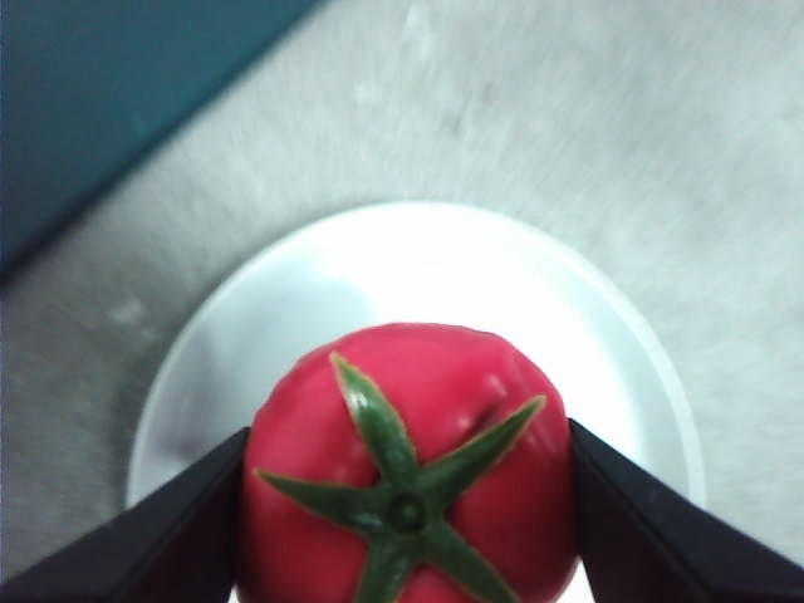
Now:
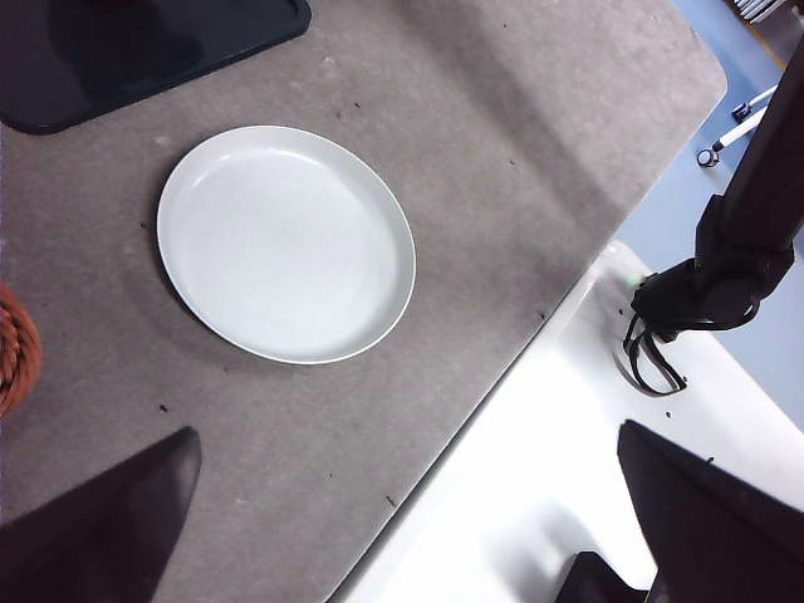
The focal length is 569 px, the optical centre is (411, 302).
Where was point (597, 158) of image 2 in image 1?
out of view
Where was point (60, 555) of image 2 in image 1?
on the gripper
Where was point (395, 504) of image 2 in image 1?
out of view
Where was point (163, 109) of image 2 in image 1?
[119, 239]
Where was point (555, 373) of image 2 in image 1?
out of view
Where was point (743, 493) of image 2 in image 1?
on the gripper
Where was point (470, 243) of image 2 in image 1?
[759, 320]
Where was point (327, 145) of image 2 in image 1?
[451, 217]
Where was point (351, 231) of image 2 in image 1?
hidden
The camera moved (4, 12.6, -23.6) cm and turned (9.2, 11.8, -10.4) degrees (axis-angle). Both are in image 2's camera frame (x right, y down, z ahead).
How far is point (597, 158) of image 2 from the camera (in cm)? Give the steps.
Match in image 1: out of view, so can't triangulate
Estimated depth ≈ 64.3 cm
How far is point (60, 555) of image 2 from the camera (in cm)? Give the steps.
Match in image 1: it moves with the camera, so can't triangulate
Estimated depth ≈ 8.1 cm
